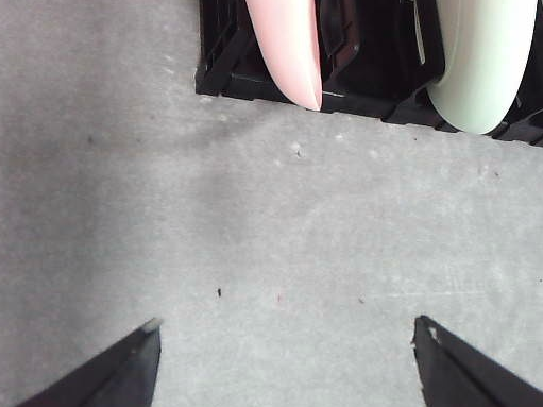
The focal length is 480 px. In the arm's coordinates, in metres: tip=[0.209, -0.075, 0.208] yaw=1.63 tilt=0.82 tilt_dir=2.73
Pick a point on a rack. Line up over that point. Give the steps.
Rack: at (366, 57)
Where the gripper would land: (150, 368)
Error right in the image ≈ 0.145 m
Error up in the image ≈ 0.244 m
Image right, in the arm's axes = (cos(yaw), sin(yaw)) = (cos(1.63), sin(1.63)) = (-0.059, 0.998)
Image up, in the arm's axes = (-sin(yaw), cos(yaw)) = (-0.998, -0.059)
Move = error right × image right + error up × image up = 0.145 × (-0.059, 0.998) + 0.244 × (-0.998, -0.059) = (-0.252, 0.130) m
Target = tip + move = (0.209, -0.075) + (-0.252, 0.130) = (-0.043, 0.055) m
Length of the move = √((-0.252)² + 0.130²) = 0.284 m
Lined up before the move (within 0.02 m)? 0.284 ≥ 0.02, so no
